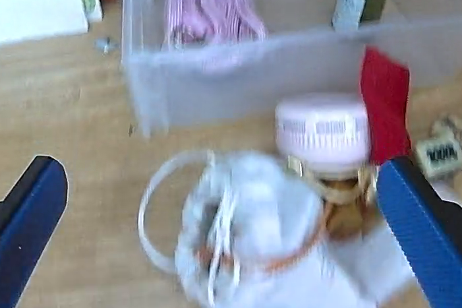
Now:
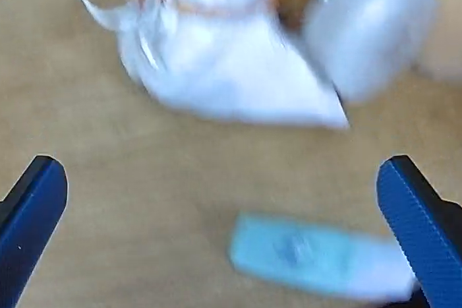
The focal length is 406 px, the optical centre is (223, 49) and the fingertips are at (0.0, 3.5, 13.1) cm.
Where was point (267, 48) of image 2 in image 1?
[317, 277]
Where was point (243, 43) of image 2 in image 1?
[296, 277]
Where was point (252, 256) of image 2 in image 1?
out of view
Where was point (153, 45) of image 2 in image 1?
[214, 290]
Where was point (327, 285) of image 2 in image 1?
out of view
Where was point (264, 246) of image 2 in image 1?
out of view
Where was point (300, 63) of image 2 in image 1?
[345, 283]
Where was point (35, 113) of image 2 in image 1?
[92, 307]
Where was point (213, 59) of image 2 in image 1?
[269, 293]
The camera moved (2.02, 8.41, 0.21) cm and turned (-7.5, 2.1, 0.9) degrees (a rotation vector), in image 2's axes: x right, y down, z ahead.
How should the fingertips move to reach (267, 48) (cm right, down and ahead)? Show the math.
In image 1: (317, 277)
Lens distortion: too large to triangulate
Depth ≈ 17.7 cm
Right of the camera = (x - centre x) × depth / focal length = (267 - 223) × 17.7 / 406 = 1.9 cm
Down from the camera = (y - centre y) × depth / focal length = (48 - 49) × 17.7 / 406 = 0.0 cm
Offset = (right, down, depth) - fingertips = (1.9, 0.0, 17.7) - (0.0, 3.5, 13.1) = (1.9, -3.5, 4.6) cm
Between the fingers? no
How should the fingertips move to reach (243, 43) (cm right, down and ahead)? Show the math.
In image 1: (296, 277)
Lens distortion: too large to triangulate
Depth ≈ 17.4 cm
Right of the camera = (x - centre x) × depth / focal length = (243 - 223) × 17.4 / 406 = 0.9 cm
Down from the camera = (y - centre y) × depth / focal length = (43 - 49) × 17.4 / 406 = -0.3 cm
Offset = (right, down, depth) - fingertips = (0.9, -0.3, 17.4) - (0.0, 3.5, 13.1) = (0.9, -3.8, 4.3) cm
Between the fingers? no
